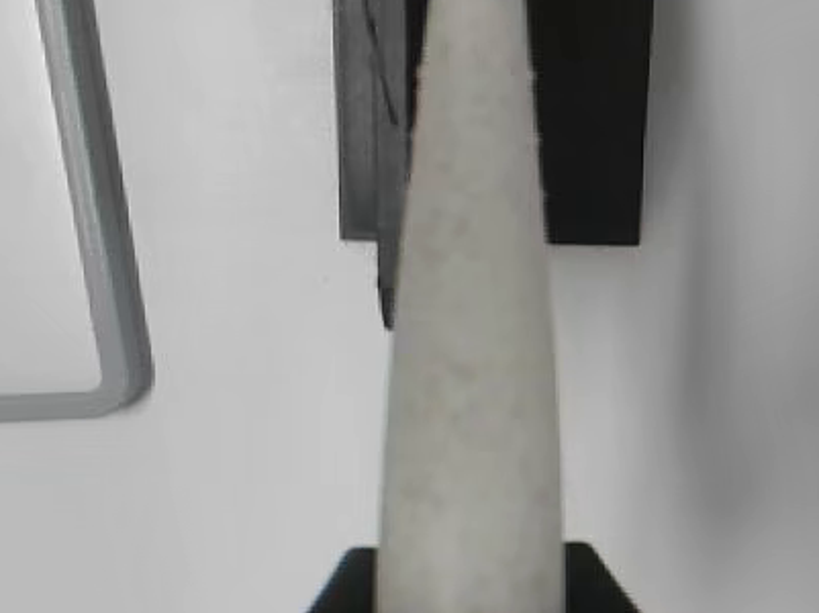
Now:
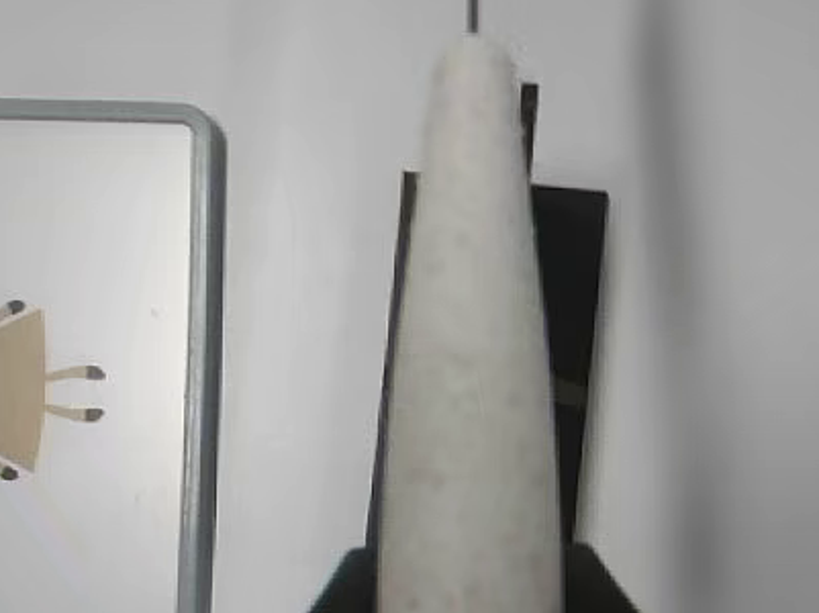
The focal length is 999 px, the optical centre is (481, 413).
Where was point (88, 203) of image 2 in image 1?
out of view
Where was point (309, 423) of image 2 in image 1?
[232, 2]
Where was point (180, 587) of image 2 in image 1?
[90, 269]
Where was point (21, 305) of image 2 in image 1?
out of view
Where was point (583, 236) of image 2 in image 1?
out of view
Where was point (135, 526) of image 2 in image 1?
[7, 185]
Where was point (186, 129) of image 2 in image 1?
out of view
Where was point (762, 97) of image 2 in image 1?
out of view
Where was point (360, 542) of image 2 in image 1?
[336, 184]
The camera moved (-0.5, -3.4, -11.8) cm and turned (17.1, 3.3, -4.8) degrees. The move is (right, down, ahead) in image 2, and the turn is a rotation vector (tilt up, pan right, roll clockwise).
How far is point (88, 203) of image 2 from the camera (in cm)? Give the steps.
In image 1: out of view, so can't triangulate
Depth ≈ 37.5 cm
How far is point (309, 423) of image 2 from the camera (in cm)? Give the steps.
In image 1: (232, 2)
Lens distortion: small
Corrected for the turn = (232, 2) rotated by (-17.1, -3.3, 4.8) degrees = (212, 297)
Parallax in y = 297 − 423 = -126 px
Pixels from centre = 297 − 413 = -116 px
Depth = (focal length × move down − pixels from centre × move ahead) ÷ parallax = (999 × (-3.4) − (-116) × (-11.8)) ÷ (-126) = (-3396.6 − 1368.8) ÷ (-126) = -4765.4 ÷ (-126) = 37.8 cm
